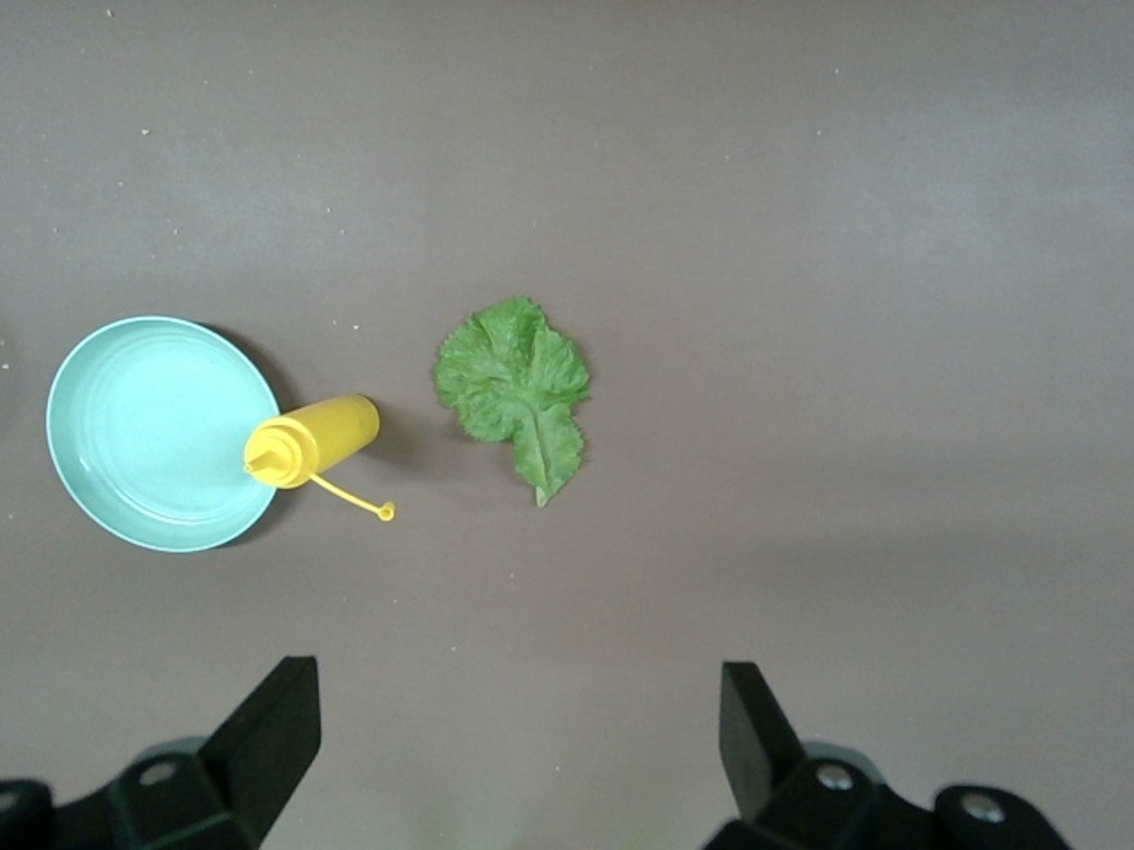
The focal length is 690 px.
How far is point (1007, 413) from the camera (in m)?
0.562
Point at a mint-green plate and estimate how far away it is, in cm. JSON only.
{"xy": [155, 402], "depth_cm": 57.6}
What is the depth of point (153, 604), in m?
0.615
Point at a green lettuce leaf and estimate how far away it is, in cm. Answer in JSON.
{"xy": [509, 372], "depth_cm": 55.7}
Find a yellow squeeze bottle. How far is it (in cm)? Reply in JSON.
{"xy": [293, 447], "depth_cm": 43.0}
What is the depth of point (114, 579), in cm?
61.2
